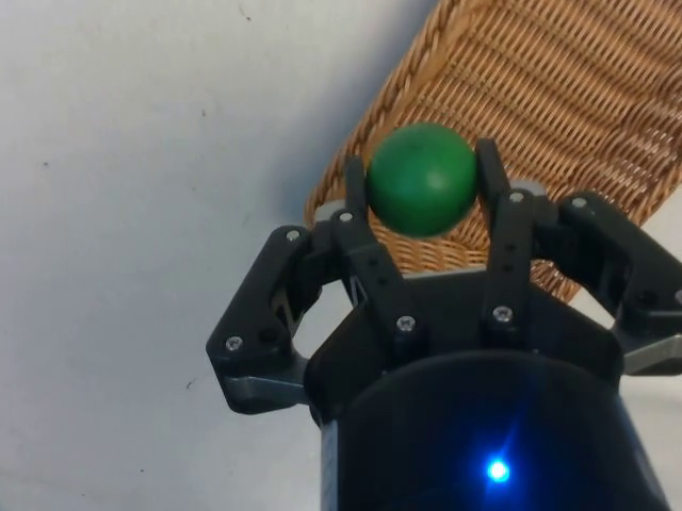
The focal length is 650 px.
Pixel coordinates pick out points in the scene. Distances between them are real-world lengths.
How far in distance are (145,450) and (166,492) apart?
65 mm

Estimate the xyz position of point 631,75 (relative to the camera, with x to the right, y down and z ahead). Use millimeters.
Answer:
(185, -123, 419)

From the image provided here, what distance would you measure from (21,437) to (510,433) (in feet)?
1.960

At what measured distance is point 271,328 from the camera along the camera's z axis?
15.3 centimetres

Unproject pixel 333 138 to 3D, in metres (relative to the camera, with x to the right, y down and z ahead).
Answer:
(-0.007, -0.087, 0.439)

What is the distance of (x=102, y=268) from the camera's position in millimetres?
491

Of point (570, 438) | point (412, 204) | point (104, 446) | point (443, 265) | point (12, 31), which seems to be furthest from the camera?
point (104, 446)

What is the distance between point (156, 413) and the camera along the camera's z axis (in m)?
0.584

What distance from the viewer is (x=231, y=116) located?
0.428 metres

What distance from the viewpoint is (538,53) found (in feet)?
1.329

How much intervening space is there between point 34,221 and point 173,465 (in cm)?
28.1

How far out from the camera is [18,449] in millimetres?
604

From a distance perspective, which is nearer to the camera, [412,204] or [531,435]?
[531,435]

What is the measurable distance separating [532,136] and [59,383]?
0.431 m

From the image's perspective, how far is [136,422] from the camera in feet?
1.934

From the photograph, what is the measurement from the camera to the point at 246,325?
0.154m

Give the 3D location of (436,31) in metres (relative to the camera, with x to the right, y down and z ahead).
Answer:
(0.050, -0.125, 0.347)

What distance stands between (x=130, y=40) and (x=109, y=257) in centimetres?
16.4

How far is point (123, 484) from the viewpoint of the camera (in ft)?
2.100

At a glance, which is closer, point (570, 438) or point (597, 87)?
point (570, 438)

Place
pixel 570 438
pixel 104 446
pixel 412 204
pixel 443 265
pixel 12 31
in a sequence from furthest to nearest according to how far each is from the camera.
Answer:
pixel 104 446 → pixel 443 265 → pixel 12 31 → pixel 412 204 → pixel 570 438

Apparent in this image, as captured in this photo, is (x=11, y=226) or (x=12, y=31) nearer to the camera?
(x=12, y=31)

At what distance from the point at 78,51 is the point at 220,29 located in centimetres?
8.8
